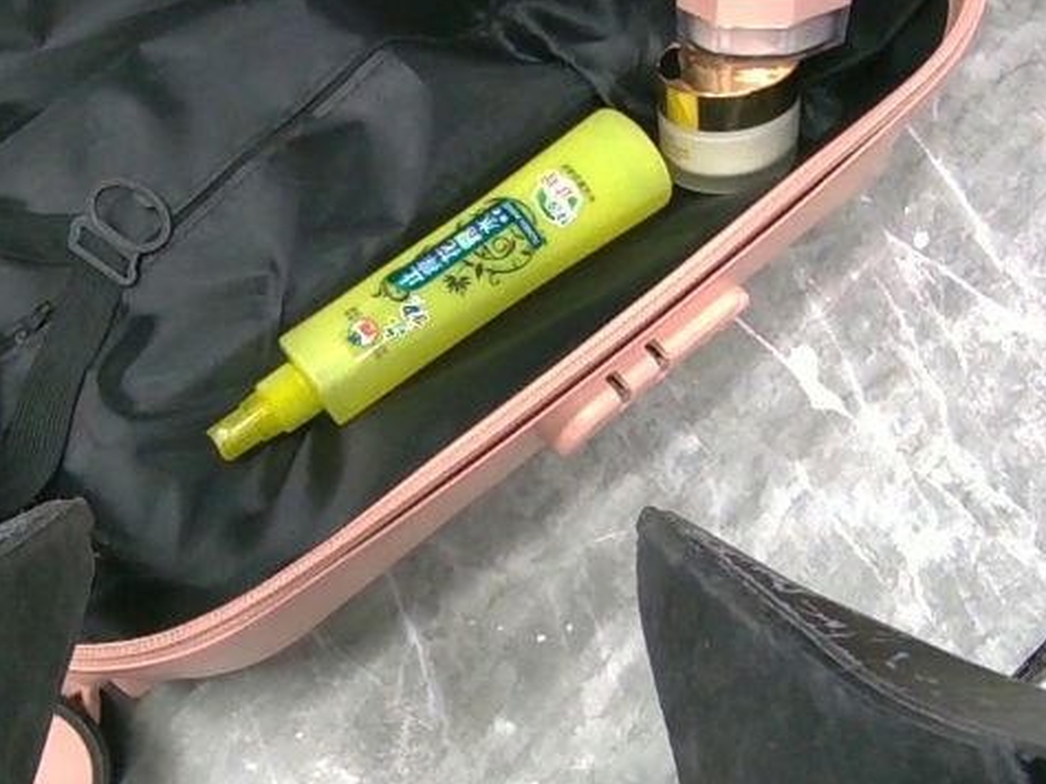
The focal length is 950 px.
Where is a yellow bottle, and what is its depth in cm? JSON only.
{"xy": [459, 294], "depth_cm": 37.0}
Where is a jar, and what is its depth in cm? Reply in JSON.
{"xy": [752, 51], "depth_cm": 36.5}
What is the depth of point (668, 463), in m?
0.372
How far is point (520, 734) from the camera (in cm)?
33.8
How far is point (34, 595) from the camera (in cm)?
12.5
